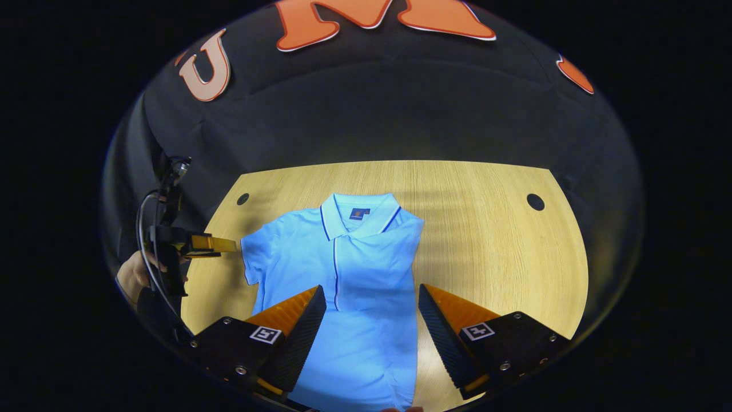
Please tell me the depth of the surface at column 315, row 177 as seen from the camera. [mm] 499 millimeters
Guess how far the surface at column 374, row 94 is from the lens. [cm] 27.7 centimeters
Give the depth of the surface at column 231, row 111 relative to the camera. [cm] 31.2 centimeters
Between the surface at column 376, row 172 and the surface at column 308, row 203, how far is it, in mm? 195 millimeters
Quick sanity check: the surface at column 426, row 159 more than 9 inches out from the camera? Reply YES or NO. YES
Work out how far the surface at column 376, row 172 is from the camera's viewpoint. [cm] 46.5 centimeters
